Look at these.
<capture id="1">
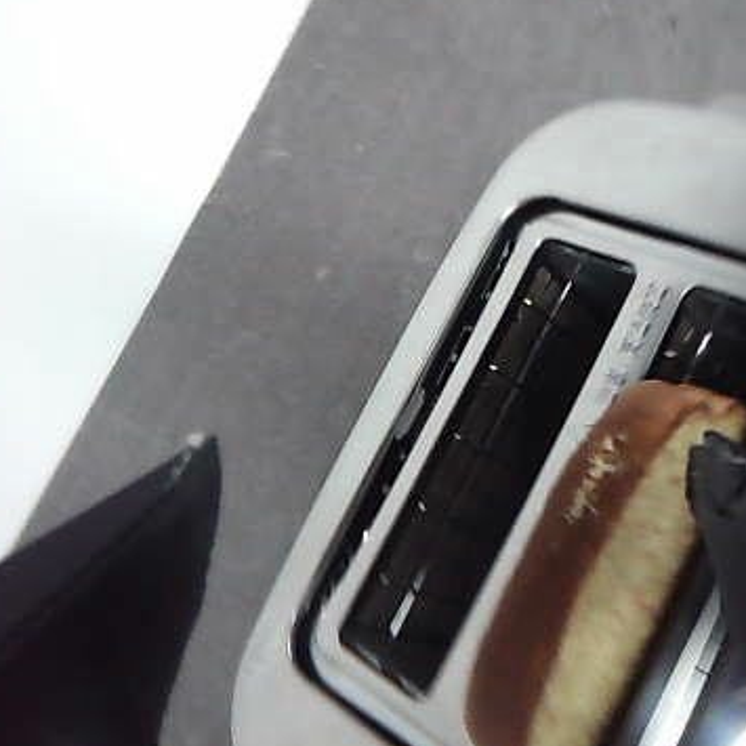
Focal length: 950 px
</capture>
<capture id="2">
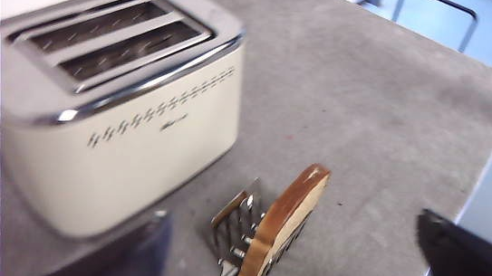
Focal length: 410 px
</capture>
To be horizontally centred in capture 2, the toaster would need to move right.
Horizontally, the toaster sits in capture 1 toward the right.
